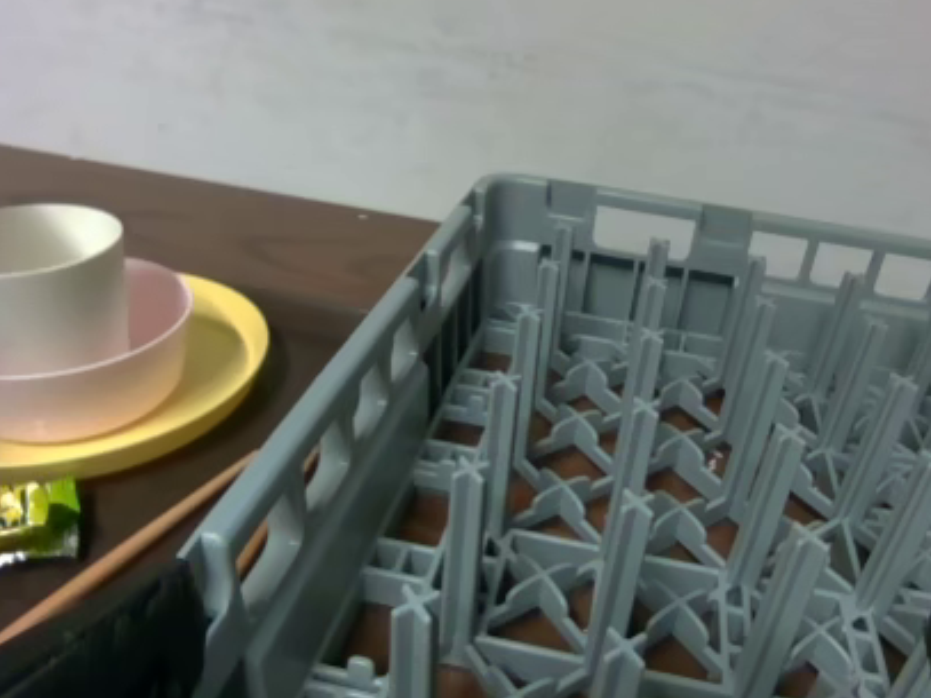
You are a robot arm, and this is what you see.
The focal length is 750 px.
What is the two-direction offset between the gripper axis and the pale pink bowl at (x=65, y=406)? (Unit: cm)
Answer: Left 21.6 cm / down 8.6 cm.
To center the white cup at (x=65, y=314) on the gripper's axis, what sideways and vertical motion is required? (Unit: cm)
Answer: Left 20.9 cm / down 4.6 cm.
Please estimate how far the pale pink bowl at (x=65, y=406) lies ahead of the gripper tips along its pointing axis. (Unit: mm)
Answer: 211 mm.
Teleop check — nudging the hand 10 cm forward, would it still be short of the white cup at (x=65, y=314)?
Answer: Yes.
